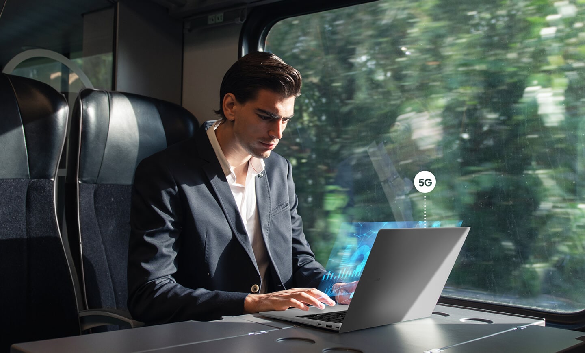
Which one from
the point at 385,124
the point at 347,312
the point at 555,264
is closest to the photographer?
the point at 347,312

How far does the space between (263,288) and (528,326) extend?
0.86 metres

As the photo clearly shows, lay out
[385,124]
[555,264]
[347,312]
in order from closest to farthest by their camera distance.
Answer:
[347,312], [555,264], [385,124]

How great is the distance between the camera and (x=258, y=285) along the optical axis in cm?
156

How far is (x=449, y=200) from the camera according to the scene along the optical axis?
1769 millimetres

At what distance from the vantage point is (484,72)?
1.73m

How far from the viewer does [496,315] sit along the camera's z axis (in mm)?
1237

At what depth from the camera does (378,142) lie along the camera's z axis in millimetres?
1940

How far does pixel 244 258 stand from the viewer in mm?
1562

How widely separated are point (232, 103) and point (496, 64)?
2.93ft

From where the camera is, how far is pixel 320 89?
7.04 feet

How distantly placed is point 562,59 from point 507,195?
453mm

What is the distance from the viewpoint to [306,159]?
2172mm

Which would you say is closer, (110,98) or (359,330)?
(359,330)

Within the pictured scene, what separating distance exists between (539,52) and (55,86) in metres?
1.80

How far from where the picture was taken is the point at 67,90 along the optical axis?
6.88 feet

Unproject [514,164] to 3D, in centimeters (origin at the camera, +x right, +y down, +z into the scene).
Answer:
(72, -4, 166)

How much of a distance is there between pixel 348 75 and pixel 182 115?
68 centimetres

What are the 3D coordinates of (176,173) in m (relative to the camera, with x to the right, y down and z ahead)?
(-0.35, -0.01, 1.54)

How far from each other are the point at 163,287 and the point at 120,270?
1.37ft

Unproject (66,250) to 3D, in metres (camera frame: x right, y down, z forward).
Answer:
(-0.92, 0.30, 2.09)

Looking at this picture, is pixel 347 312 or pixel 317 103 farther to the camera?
pixel 317 103

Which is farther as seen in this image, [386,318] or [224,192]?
[224,192]
